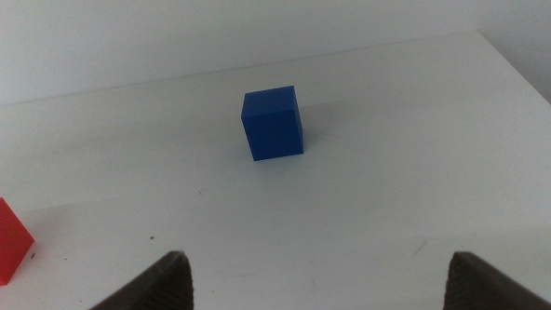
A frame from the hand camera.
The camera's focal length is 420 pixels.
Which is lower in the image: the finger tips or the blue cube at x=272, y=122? The finger tips are lower in the image.
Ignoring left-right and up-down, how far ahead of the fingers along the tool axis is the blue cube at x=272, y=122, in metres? 0.287 metres or so.
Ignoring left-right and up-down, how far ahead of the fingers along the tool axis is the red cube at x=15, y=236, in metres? 0.211 metres or so.
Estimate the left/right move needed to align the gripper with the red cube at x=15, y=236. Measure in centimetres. It's 24.5 centimetres to the left.
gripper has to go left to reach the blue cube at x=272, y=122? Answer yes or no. yes
